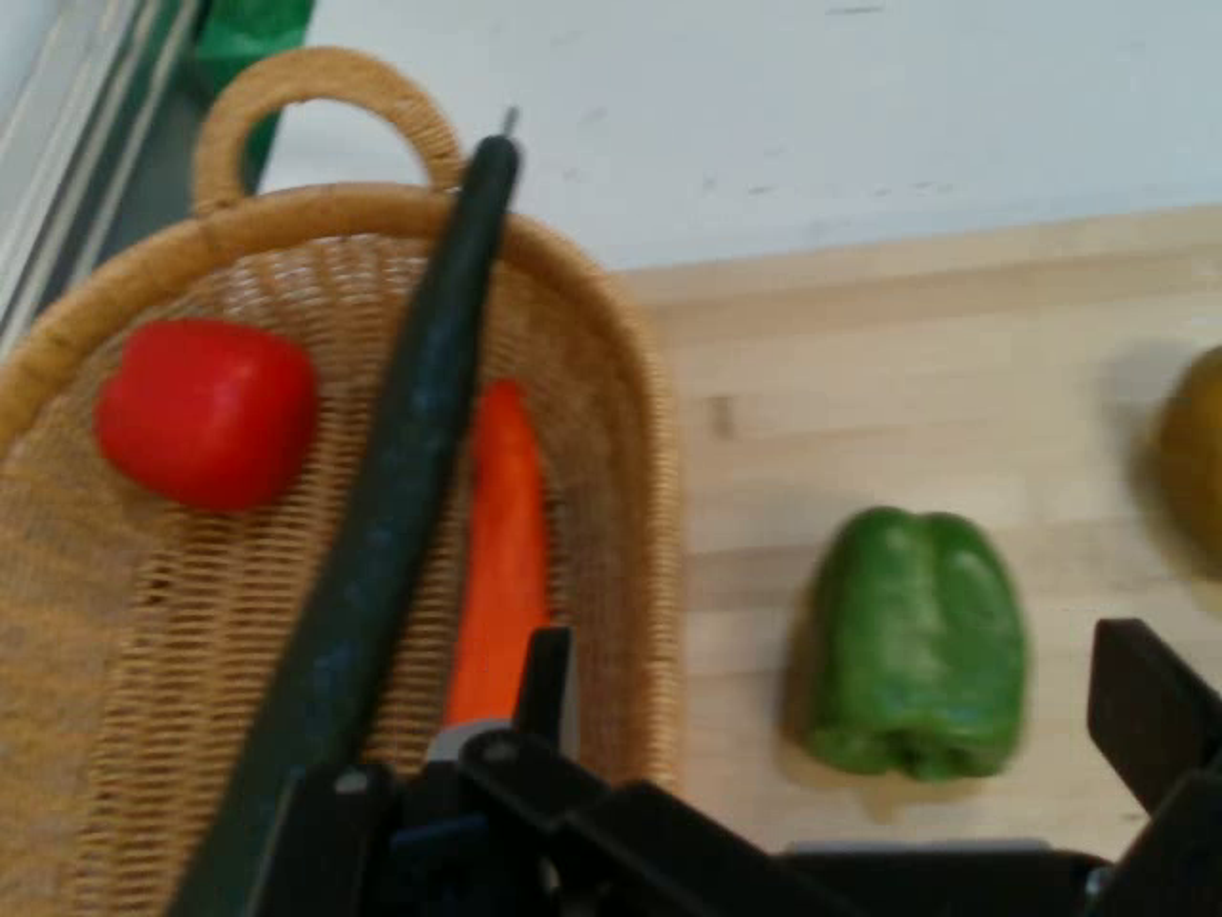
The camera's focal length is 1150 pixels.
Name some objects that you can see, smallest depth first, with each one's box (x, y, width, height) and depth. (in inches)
- green bell pepper: [808, 508, 219, 273]; 13.8 in
- dark green cucumber: [168, 136, 349, 781]; 13.8 in
- orange carrot: [445, 380, 105, 346]; 15.5 in
- red tomato: [95, 319, 222, 191]; 16.1 in
- wicker basket: [0, 50, 680, 867]; 17.4 in

